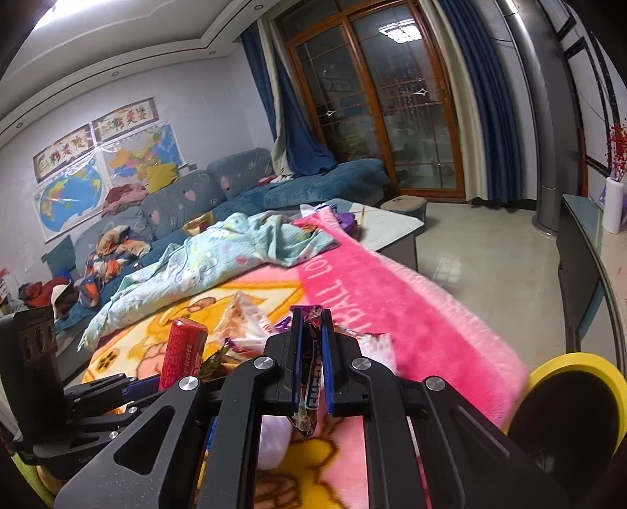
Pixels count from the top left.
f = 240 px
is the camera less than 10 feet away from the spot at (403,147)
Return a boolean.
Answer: True
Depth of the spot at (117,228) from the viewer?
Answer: 5.4 feet
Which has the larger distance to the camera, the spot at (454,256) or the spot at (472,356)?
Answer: The spot at (454,256)
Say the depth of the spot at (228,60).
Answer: 8.5 feet
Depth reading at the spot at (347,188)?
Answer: 6.0 feet
